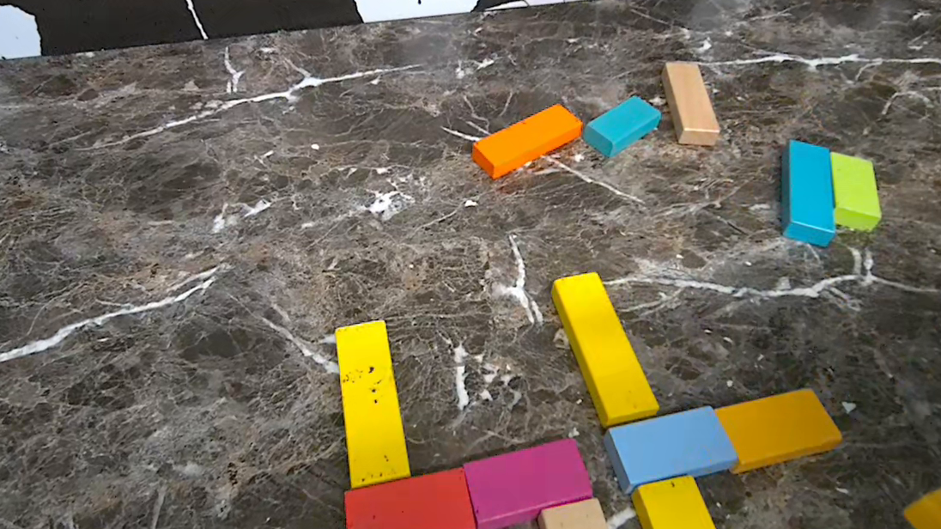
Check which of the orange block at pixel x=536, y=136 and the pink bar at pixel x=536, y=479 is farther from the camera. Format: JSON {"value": "orange block"}
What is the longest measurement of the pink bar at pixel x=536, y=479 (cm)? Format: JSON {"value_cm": 5.9}
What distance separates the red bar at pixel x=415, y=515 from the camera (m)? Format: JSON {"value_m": 0.275}
